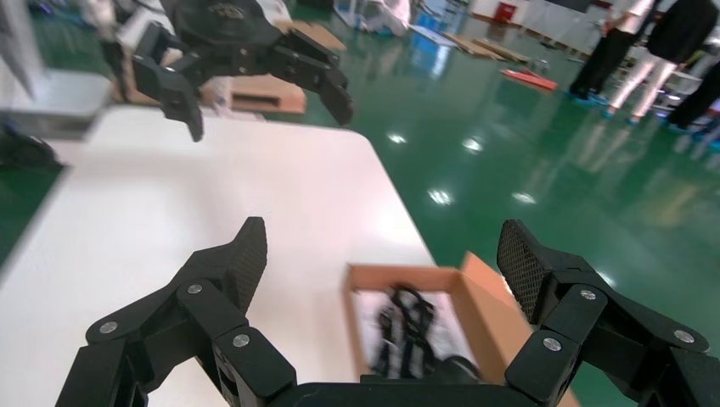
Estimate the distance between the camera and the spot at pixel (345, 241).
Answer:
approximately 619 millimetres
Guess how far the spot at pixel (281, 182) is from the lens.
Answer:
approximately 710 millimetres
The spot at pixel (125, 342) or the spot at pixel (270, 83): which one is nearer the camera?
Answer:
the spot at pixel (125, 342)
How long would a straight line from the spot at pixel (299, 310) to the spot at pixel (345, 241) be?
Answer:
approximately 157 millimetres
